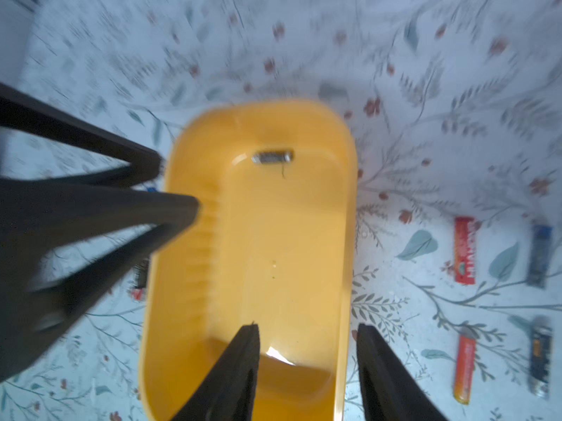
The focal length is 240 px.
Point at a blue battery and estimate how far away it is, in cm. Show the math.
Pixel: (542, 231)
Edges: (535, 286), (543, 225)
Apparent size = sqrt((543 - 535)^2 + (286 - 225)^2) = 62 px
True size: about 4.2 cm
Depth = focal length * true size / apparent size = 240 * 4.2 / 62 = 16.3 cm
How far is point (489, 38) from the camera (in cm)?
20.5
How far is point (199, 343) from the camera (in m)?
0.24
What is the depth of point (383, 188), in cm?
21.5
